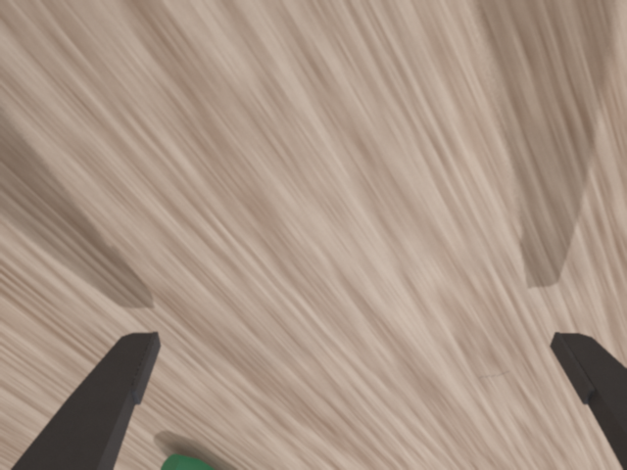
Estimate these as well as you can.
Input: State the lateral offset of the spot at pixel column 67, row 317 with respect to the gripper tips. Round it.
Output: It's 6 cm to the left.
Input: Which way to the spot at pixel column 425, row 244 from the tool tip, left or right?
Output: I'm going with right.
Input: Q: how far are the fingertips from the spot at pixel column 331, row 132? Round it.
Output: 4 cm in a straight line.
